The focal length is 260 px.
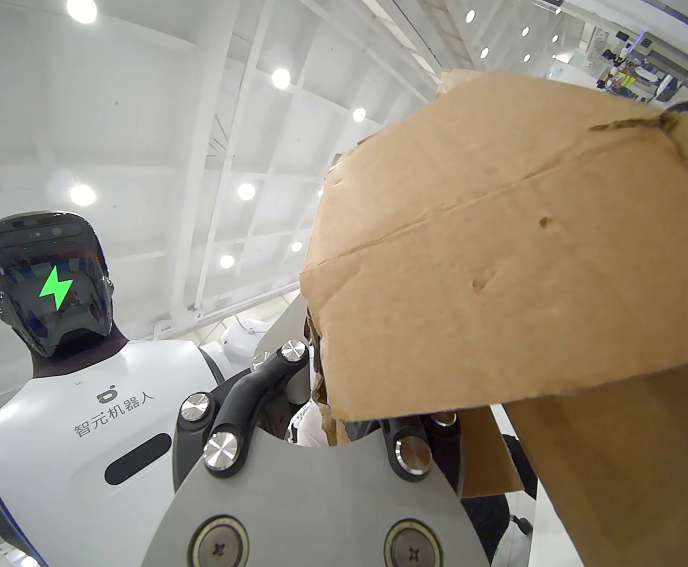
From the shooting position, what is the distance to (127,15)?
1940 millimetres

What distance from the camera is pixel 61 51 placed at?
1866 millimetres

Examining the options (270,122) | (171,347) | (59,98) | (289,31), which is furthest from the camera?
(270,122)

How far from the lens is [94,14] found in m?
1.830

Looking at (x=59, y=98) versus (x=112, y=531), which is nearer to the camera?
(x=112, y=531)

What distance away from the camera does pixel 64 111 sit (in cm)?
214.5

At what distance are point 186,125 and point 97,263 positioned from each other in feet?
10.065

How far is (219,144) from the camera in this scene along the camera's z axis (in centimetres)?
302.4

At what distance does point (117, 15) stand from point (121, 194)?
5.514 feet

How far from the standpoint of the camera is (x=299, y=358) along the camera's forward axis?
0.089 metres

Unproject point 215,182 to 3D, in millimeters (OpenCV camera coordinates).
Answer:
(-1403, -1241, 3284)

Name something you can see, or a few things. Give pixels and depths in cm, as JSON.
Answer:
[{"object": "carton", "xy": [484, 242], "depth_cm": 5.4}]

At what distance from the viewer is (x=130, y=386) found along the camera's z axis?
313 mm

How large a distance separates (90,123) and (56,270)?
3.073 m

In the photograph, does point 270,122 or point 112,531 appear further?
point 270,122

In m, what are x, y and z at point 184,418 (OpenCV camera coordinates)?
(-0.041, 0.041, 0.075)

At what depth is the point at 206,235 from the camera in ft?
11.961

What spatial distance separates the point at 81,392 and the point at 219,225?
12.339 ft
